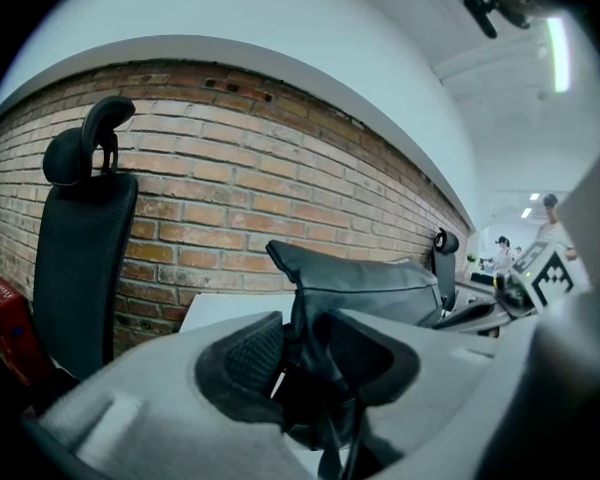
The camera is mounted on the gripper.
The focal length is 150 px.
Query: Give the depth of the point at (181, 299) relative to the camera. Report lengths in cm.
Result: Roughly 35.0 cm.
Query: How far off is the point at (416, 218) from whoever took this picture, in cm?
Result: It's roughly 74.6 cm from the lens.
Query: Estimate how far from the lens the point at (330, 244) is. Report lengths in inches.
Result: Close to 20.4 in.
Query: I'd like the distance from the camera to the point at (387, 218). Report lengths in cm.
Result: Maybe 63.0 cm.
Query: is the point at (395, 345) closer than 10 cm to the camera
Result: yes
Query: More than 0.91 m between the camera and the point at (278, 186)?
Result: no
